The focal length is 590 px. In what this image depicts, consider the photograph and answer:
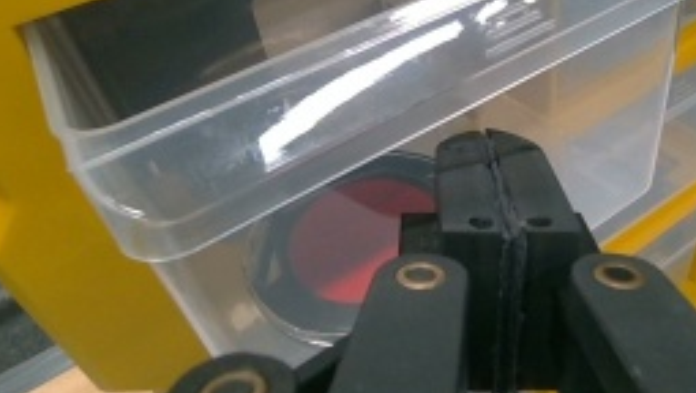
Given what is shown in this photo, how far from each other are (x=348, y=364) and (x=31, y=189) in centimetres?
7.4

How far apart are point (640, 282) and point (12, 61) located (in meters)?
0.097

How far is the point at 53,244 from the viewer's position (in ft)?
0.380

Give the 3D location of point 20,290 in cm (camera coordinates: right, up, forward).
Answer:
(-6.0, -1.7, 12.0)

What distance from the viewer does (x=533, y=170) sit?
10.0 cm

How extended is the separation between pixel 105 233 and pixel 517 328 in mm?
79

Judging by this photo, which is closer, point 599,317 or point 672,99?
point 599,317

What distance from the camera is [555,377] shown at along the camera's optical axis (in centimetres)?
8.5

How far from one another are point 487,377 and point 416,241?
0.023 metres

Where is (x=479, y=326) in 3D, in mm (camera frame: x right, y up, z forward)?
(19, -19, 85)

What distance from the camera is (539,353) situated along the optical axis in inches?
3.36

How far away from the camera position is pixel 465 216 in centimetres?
8.6

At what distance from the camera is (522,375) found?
8.7cm

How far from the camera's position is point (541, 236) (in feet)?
0.265

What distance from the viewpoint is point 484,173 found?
102 mm

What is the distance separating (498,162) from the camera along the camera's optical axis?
109 millimetres

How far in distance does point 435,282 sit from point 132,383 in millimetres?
98

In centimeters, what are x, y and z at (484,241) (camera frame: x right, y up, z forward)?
(1.9, -0.6, 8.2)
